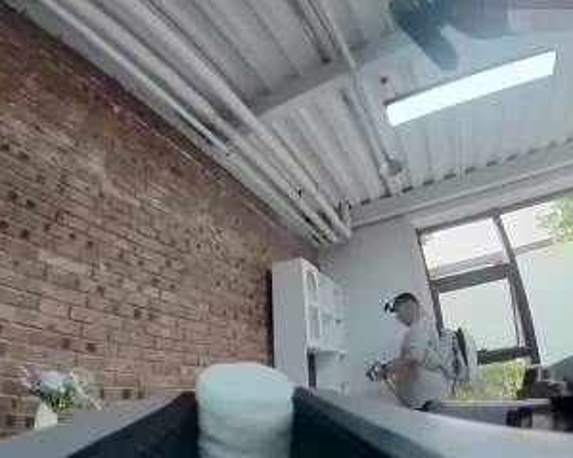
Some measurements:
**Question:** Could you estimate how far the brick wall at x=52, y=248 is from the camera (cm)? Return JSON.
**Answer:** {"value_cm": 84.9}

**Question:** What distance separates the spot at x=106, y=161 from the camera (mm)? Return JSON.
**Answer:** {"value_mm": 1180}

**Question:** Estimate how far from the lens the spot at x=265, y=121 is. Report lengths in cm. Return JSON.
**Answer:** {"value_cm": 197.3}

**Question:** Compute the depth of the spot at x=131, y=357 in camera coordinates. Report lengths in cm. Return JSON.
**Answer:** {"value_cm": 101.3}

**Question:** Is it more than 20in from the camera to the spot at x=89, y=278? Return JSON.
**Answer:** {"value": true}

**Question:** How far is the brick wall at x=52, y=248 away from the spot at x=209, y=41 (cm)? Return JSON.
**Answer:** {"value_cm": 151.3}

